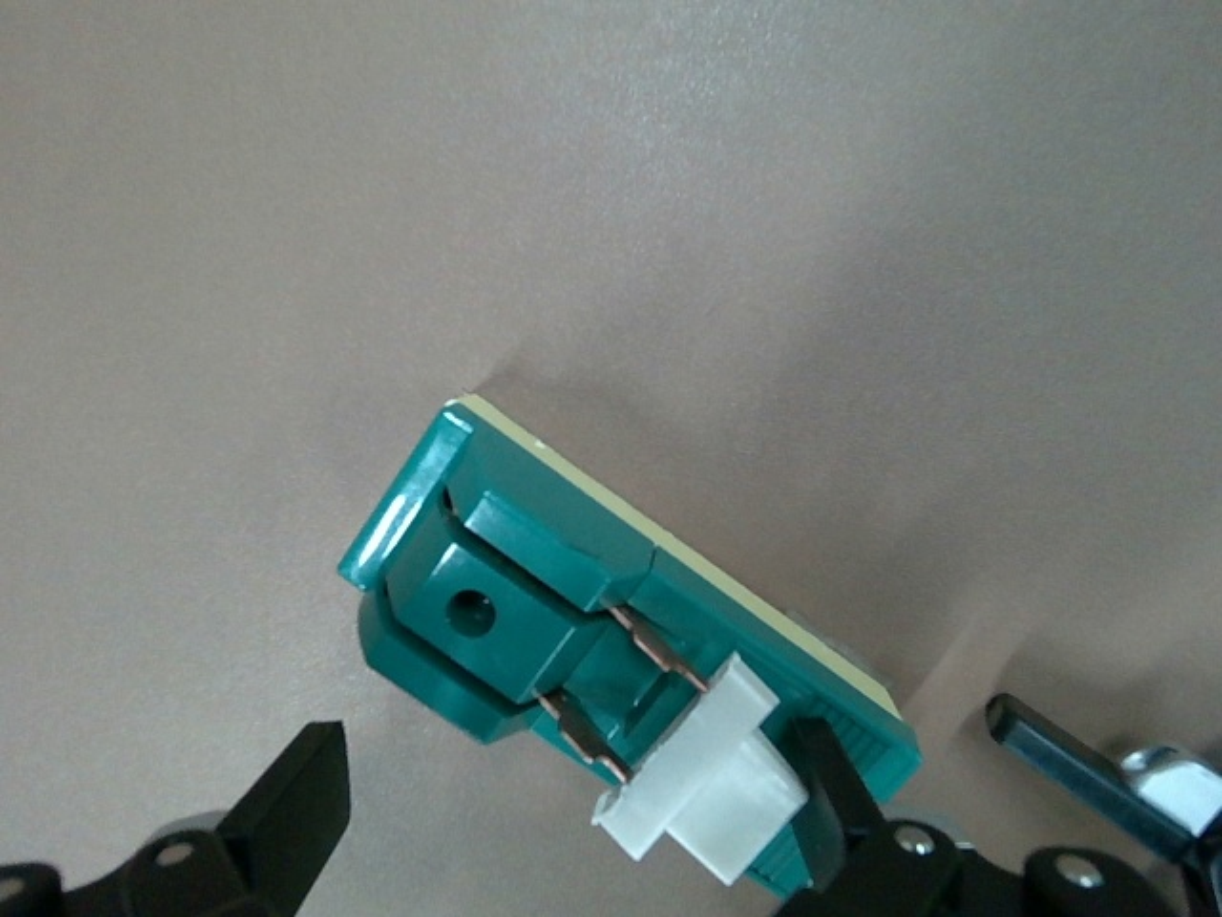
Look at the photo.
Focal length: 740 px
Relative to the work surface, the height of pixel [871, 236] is 0 mm.
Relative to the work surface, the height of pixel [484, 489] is 45 mm.
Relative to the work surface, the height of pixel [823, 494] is 0 mm.
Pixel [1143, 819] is 21 mm above the work surface.
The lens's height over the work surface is 166 mm.
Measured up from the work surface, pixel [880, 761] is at 32 mm.
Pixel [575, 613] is 45 mm above the work surface.
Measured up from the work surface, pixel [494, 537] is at 46 mm.
